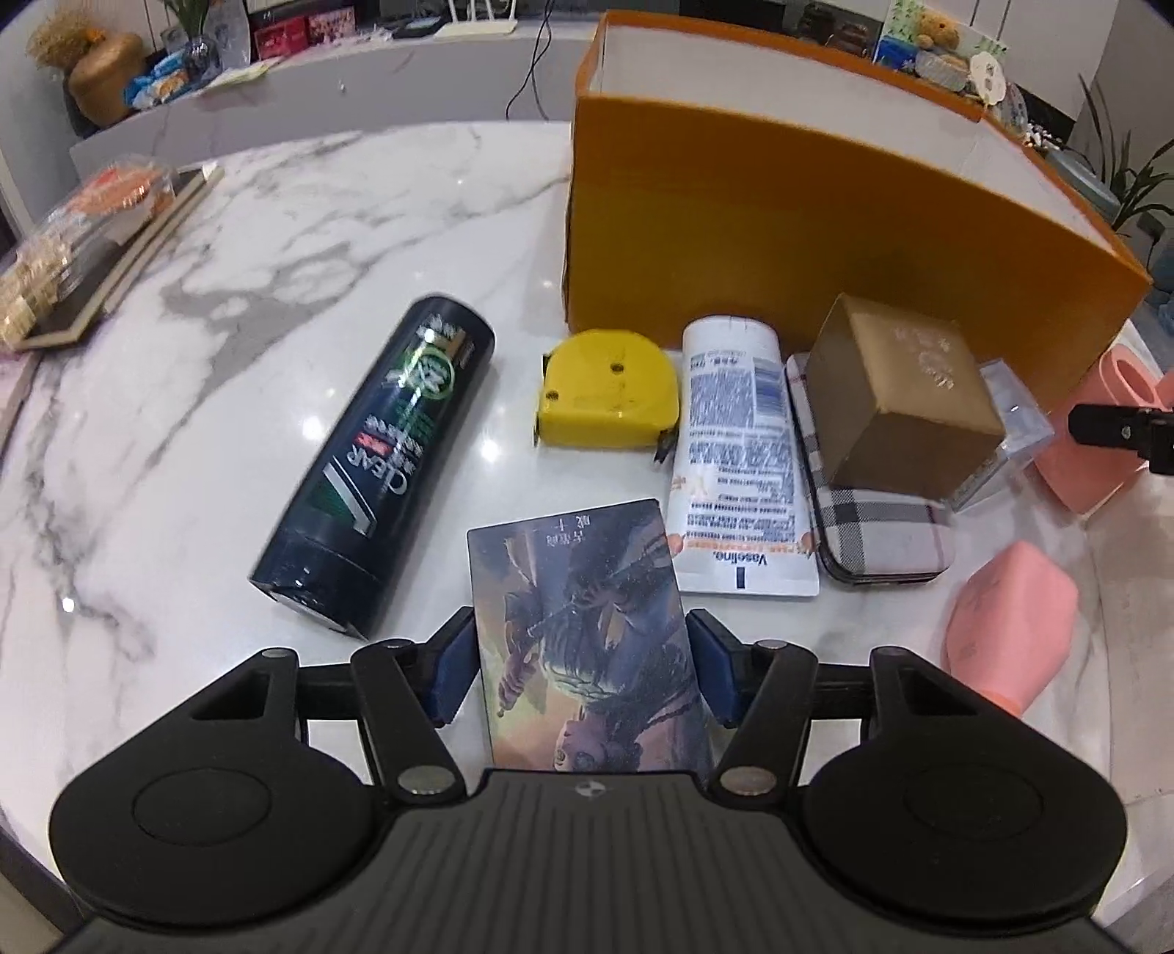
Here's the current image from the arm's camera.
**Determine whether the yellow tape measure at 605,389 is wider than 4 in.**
No

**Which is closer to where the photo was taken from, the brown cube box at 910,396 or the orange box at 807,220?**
brown cube box

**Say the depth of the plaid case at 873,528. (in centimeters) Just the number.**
17.3

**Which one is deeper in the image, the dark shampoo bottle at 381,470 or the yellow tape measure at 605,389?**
yellow tape measure

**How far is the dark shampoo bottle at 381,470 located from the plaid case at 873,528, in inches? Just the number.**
6.6

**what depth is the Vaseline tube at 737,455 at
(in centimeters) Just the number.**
18.9

